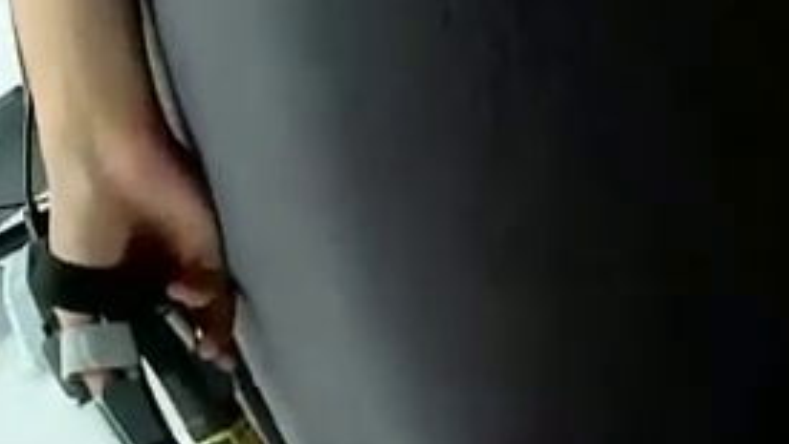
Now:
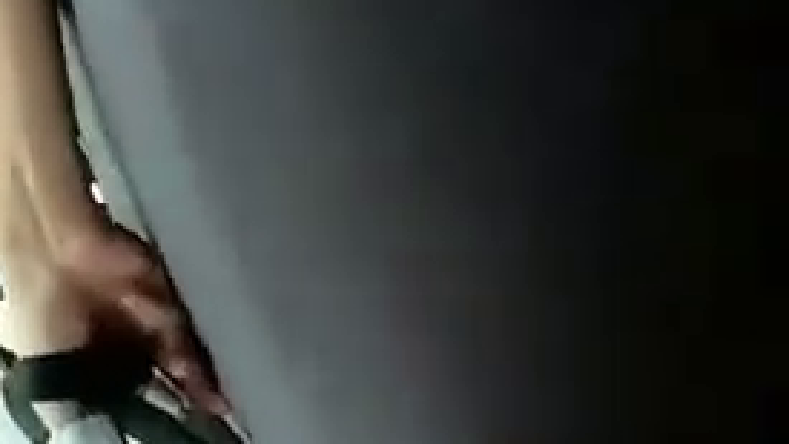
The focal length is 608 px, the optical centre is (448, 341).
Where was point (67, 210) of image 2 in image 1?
moved
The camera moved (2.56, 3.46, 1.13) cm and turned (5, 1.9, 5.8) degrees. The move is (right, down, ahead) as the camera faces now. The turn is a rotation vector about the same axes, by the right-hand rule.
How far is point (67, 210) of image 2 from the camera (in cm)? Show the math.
Same point in image 1: it moved, so can't triangulate
Depth ≈ 22.7 cm
